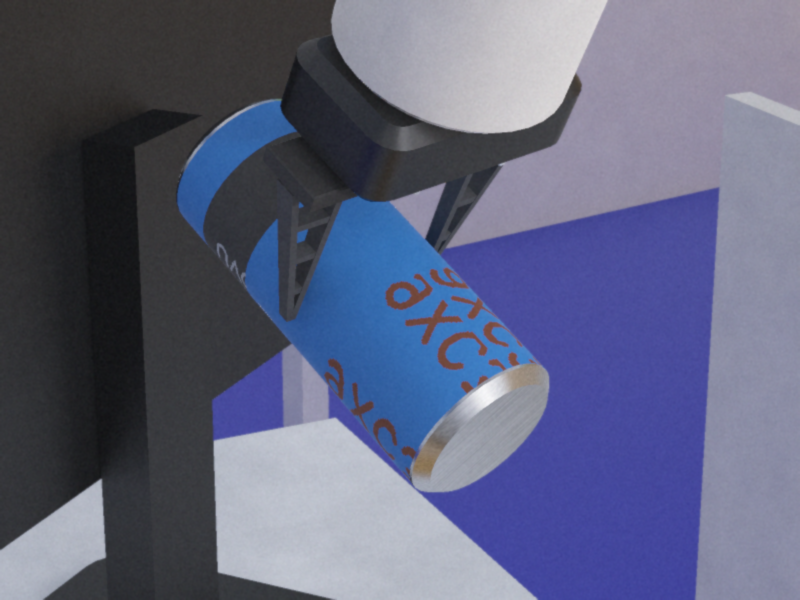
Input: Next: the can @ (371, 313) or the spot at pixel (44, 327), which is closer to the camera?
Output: The can @ (371, 313) is nearer.
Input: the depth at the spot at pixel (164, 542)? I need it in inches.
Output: Roughly 35.5 in.
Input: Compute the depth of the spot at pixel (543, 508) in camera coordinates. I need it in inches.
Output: Somewhere near 116.0 in.
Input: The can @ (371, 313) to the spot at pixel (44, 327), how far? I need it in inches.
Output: About 10.5 in, straight-line.
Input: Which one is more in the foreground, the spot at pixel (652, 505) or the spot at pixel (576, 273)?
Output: That's the spot at pixel (652, 505).
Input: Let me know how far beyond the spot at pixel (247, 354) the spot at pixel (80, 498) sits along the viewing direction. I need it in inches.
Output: It's 6.2 in deeper.
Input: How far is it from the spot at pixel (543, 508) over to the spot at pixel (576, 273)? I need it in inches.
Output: Close to 40.3 in.
